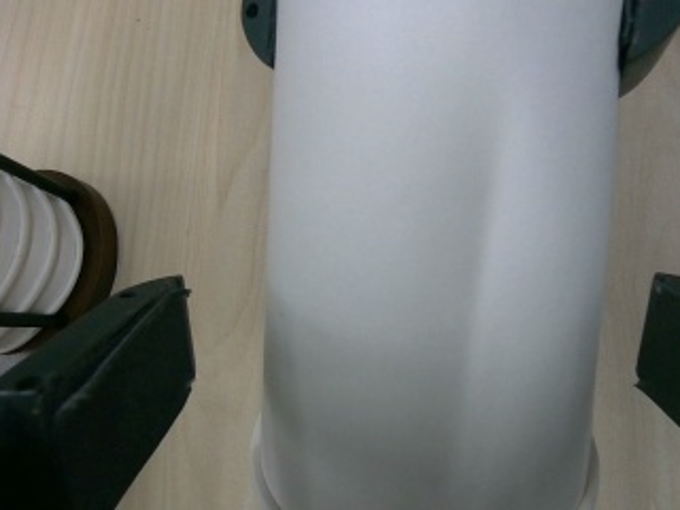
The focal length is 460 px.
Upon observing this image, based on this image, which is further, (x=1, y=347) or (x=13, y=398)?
(x=1, y=347)

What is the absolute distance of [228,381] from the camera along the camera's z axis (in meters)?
0.209

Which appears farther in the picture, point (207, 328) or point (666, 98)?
point (207, 328)

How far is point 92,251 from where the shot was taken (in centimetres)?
23.5

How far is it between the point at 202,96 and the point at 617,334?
225 millimetres

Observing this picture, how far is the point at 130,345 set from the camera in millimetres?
67

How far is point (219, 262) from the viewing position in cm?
22.4

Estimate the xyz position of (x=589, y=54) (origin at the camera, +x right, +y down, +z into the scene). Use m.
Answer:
(0.040, -0.032, 0.070)

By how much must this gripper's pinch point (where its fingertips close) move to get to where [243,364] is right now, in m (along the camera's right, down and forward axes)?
(-0.061, 0.041, 0.096)

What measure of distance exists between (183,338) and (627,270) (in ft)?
0.518

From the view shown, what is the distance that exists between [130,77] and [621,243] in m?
0.265

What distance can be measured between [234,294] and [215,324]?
1.6 cm

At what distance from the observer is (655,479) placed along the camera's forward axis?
5.79 inches

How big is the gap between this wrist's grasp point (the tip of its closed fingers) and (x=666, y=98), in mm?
143

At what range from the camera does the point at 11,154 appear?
28.6cm

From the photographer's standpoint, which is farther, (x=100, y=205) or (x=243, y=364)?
(x=100, y=205)

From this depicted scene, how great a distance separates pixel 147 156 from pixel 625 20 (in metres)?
0.233

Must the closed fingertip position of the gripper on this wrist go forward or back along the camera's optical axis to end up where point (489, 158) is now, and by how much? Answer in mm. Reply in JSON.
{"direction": "back", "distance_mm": 50}

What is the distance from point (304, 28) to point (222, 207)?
0.522 feet

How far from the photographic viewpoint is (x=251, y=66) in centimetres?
24.4

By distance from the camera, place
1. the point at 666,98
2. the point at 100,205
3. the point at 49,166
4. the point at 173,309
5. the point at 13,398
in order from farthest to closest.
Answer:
1. the point at 49,166
2. the point at 100,205
3. the point at 666,98
4. the point at 173,309
5. the point at 13,398

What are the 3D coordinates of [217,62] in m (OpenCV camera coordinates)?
(-0.065, -0.103, 0.251)

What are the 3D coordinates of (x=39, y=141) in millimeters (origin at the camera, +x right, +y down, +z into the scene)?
(-173, -66, 280)

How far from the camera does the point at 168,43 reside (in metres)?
0.266

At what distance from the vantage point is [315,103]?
3.12 inches

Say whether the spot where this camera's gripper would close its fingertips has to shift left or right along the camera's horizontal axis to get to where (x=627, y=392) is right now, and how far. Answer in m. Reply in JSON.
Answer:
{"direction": "right", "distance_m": 0.084}

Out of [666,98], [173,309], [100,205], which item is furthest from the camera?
[100,205]
